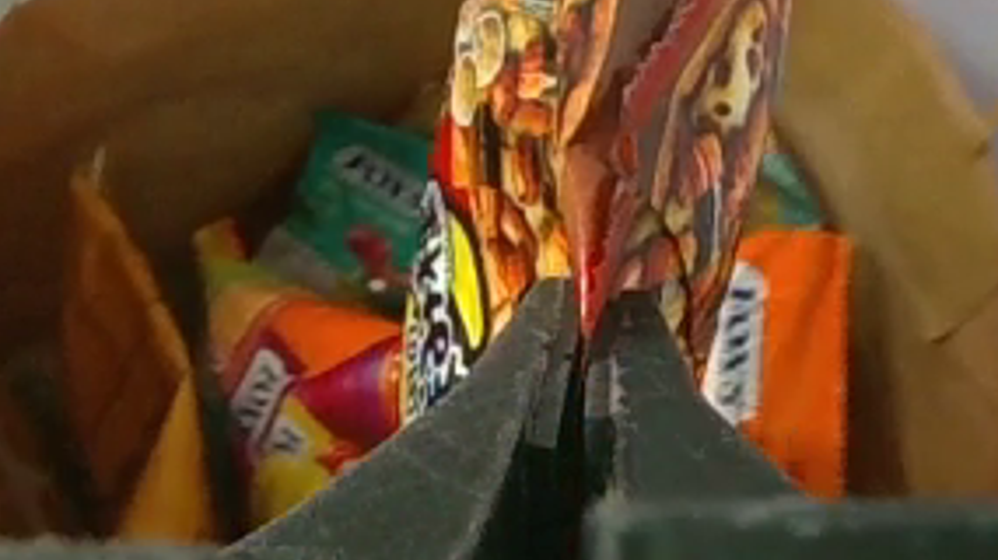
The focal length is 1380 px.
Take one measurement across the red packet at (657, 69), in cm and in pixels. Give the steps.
True size: about 3.9 cm
Opposite edges: (455, 32), (772, 91)
Size in the image = sqrt((772 - 455)^2 + (91 - 32)^2) = 322 px
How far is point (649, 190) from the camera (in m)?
0.147
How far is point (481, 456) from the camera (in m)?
0.094
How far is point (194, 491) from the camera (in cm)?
34.6
